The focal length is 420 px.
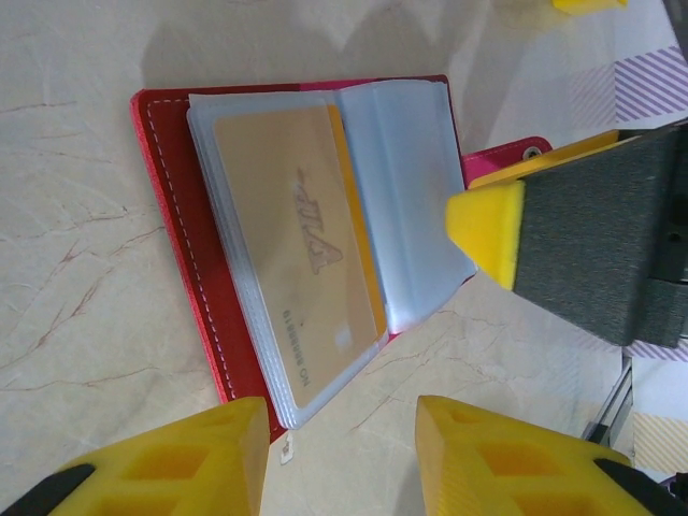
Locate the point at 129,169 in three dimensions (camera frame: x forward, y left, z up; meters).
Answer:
(0.102, 0.051, 0.022)

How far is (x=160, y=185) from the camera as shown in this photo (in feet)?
0.33

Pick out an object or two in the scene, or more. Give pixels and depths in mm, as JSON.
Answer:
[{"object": "thin yellow-gold plastic rectangle", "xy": [296, 268], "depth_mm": 126}]

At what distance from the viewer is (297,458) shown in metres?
0.14

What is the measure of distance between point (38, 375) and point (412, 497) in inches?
6.60

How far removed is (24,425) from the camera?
0.284 feet

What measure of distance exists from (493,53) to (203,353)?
0.25 metres

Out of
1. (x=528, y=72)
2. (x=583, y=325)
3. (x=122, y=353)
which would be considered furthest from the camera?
(x=528, y=72)

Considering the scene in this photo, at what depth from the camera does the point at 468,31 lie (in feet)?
0.77

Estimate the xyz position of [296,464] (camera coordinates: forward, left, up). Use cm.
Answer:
(14.2, 1.4, -6.9)

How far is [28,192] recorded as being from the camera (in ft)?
0.29

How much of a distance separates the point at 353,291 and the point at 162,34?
9.3cm

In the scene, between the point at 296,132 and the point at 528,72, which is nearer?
the point at 296,132

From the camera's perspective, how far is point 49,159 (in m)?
0.09

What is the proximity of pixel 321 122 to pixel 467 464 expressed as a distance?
0.11m

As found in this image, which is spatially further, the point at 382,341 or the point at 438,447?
the point at 382,341

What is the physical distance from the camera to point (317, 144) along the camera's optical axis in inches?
5.23

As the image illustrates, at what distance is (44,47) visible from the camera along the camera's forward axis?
0.292 feet
